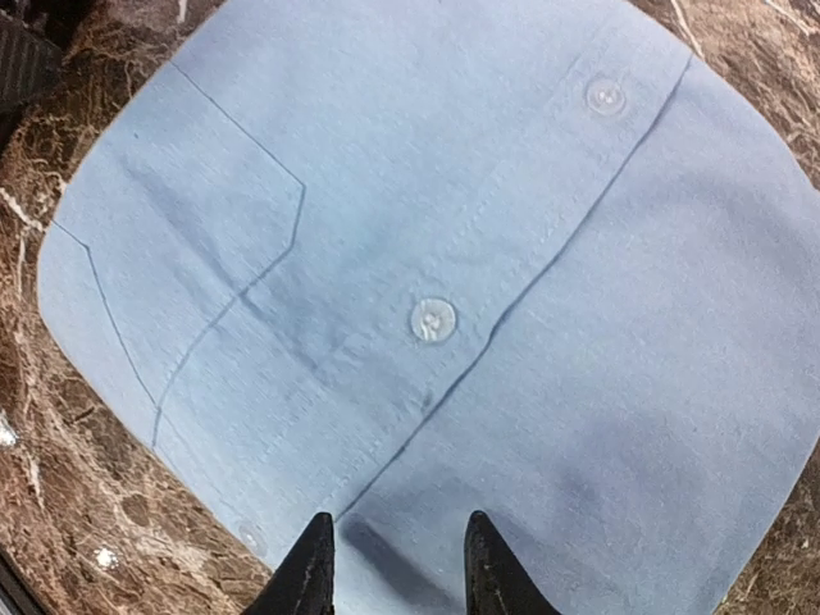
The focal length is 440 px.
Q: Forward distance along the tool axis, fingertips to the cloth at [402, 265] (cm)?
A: 5.0
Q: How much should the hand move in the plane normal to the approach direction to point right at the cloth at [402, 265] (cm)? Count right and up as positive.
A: (0.1, 4.6)
